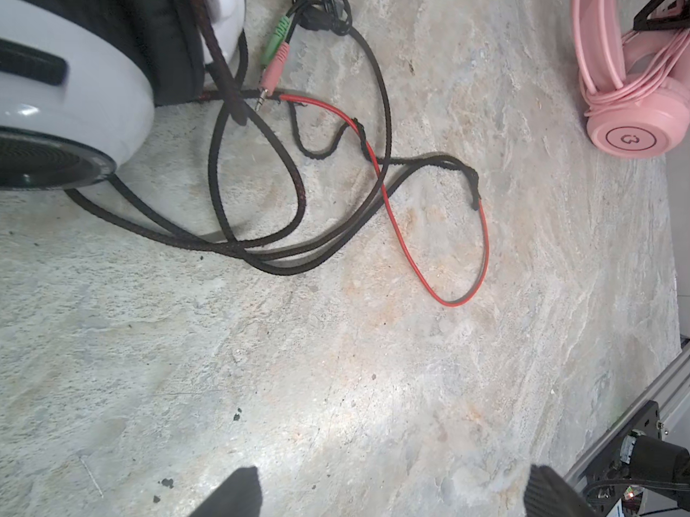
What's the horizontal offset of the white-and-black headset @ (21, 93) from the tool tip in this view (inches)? 4.2 left
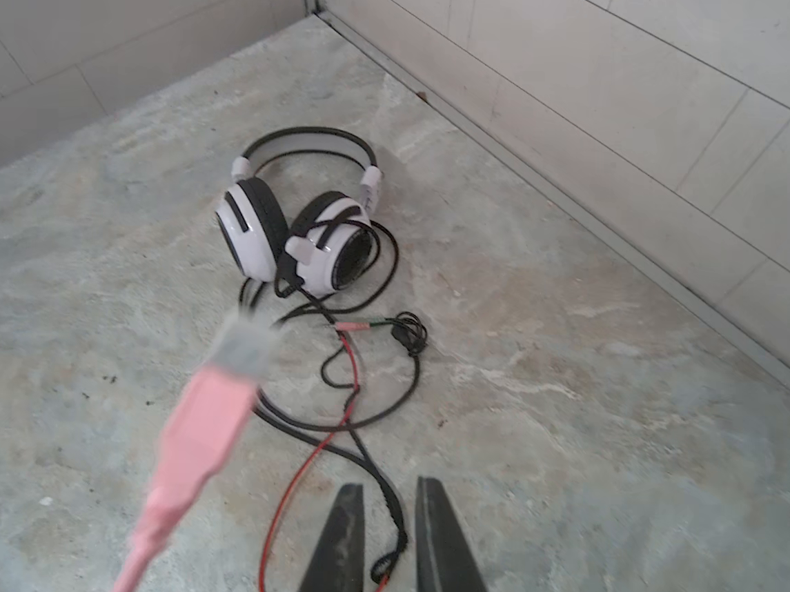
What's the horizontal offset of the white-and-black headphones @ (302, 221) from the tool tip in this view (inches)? 3.0 left
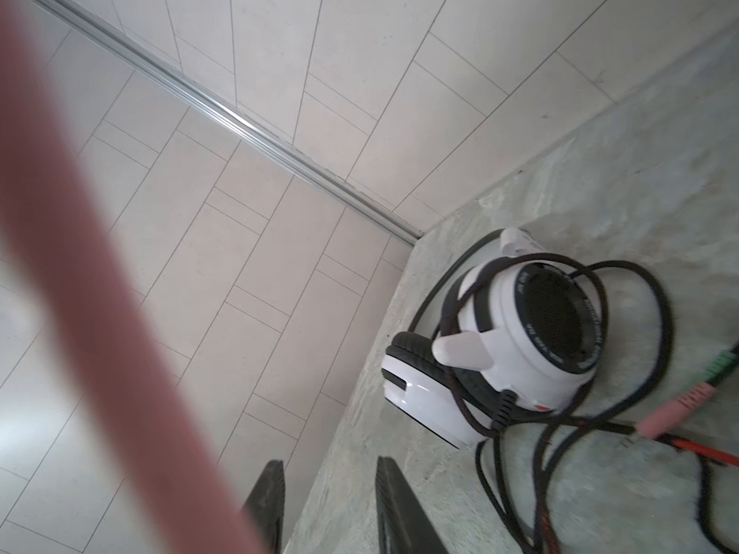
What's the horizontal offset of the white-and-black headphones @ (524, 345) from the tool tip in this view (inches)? 4.4 right
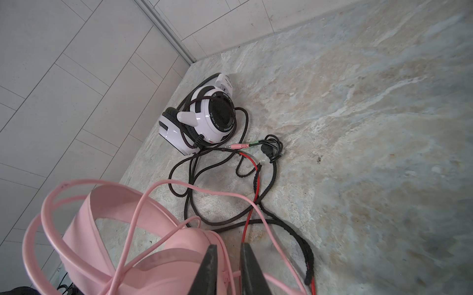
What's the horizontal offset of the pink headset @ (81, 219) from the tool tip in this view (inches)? 5.3 left
